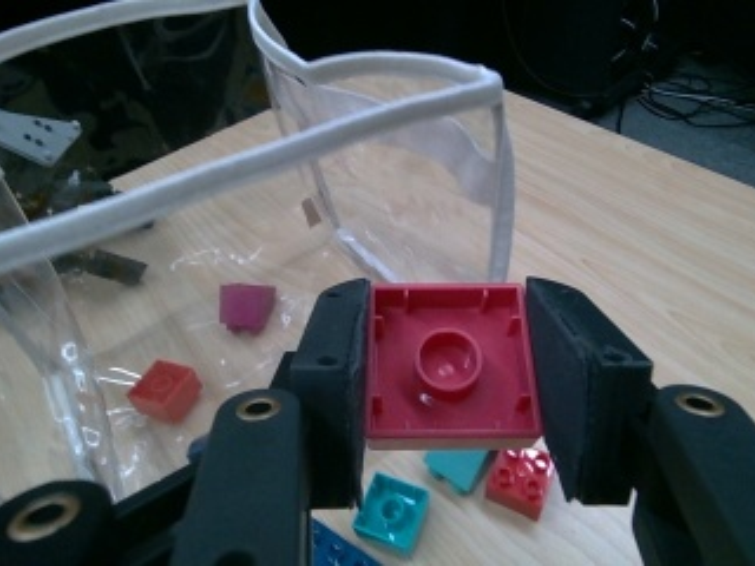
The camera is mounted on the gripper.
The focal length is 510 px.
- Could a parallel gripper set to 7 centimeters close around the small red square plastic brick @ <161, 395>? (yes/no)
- yes
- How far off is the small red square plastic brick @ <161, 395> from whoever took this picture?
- roughly 32.5 centimeters
